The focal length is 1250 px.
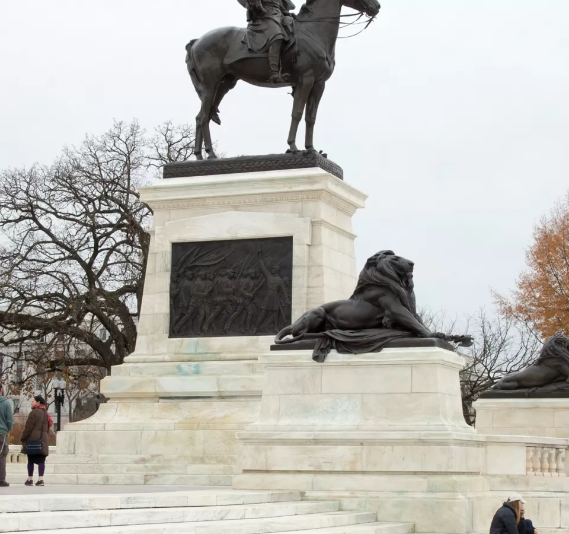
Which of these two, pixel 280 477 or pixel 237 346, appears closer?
pixel 280 477

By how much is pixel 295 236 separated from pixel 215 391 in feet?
9.43

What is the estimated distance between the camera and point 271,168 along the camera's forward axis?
21.3 metres

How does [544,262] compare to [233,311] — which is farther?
[544,262]

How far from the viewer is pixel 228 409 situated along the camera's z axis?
19.7 m

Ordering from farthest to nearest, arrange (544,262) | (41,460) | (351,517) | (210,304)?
(544,262) → (210,304) → (41,460) → (351,517)

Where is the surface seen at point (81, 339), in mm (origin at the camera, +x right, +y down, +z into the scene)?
(-5887, 2089, 36250)

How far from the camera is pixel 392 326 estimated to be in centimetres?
1606

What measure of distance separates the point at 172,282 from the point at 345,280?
2.95 m

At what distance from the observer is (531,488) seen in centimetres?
1702

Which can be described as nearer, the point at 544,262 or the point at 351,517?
the point at 351,517

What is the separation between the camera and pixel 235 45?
21859 mm

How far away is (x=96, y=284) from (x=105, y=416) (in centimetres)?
1939

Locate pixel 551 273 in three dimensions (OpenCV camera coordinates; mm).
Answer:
(9813, 251, 45938)

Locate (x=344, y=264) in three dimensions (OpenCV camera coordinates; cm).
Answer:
(103, -4, 2156)

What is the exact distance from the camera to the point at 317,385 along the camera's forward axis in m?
15.8

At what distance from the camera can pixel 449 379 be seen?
1564 cm

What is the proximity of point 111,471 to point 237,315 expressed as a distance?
3.39m

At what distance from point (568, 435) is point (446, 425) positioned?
7255mm

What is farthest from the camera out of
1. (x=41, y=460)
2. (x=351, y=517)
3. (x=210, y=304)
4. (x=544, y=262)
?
(x=544, y=262)

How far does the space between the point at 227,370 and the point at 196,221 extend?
9.09 ft

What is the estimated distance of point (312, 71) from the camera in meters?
21.5

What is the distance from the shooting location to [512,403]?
22156mm
